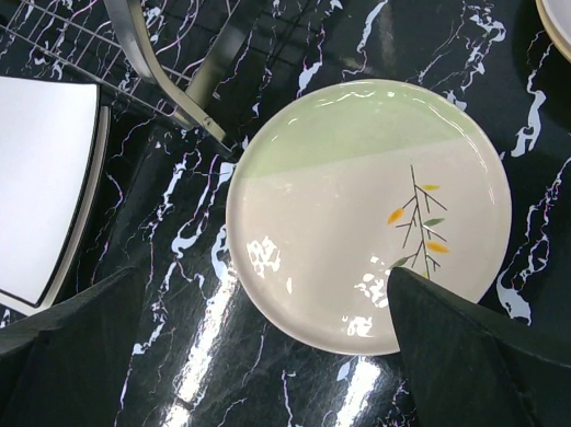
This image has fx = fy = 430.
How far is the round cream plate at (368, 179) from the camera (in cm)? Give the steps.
True span ≈ 20.9 cm
Edges: (246, 289), (486, 137)
Apparent span = √((486 - 246)² + (289 - 137)²) = 284 px
Distance from the camera = focal length × true span / apparent span = 430 × 20.9 / 284 = 31.6 cm
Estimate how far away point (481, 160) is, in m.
0.303
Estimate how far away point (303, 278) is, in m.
0.333
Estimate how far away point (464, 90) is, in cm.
32.7
